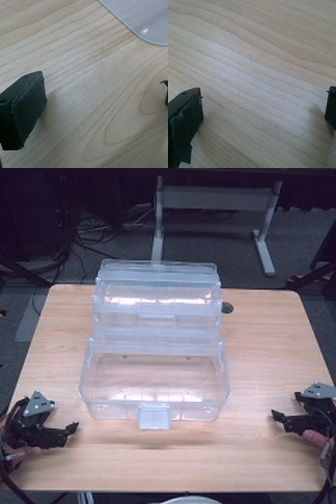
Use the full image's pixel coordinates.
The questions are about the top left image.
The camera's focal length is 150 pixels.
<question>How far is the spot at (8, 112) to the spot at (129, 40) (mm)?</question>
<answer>Approx. 100 mm</answer>
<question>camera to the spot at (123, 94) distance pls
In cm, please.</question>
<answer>Approx. 10.3 cm</answer>
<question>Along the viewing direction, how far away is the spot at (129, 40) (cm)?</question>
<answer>Approx. 12.2 cm</answer>
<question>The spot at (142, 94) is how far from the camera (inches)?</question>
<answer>Approx. 4.0 in</answer>
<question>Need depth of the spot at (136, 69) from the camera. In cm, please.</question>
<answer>Approx. 11.1 cm</answer>
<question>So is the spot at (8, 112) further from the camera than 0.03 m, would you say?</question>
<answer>Yes</answer>
